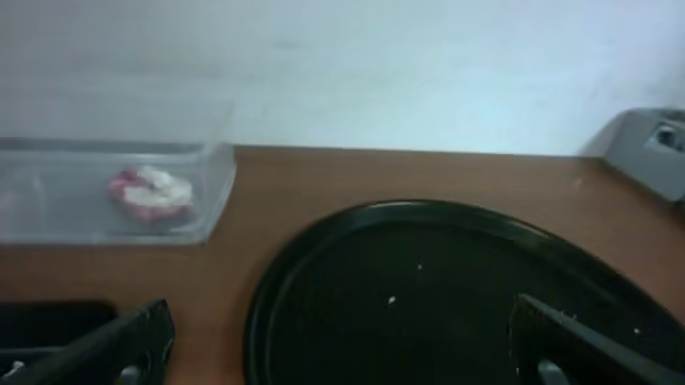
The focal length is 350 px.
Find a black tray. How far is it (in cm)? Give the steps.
Pixel: (389, 289)
Edge pixels: (255, 293), (641, 291)
Span in pixels = √((641 - 255)² + (293 - 291)²) = 386 px
Real span ≈ 36.2 cm
Distance from the camera = focal length · real span / span in pixels = 350 · 36.2 / 386 = 32.8 cm
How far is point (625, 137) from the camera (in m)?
0.626
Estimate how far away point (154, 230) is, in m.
0.368
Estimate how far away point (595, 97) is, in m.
0.608
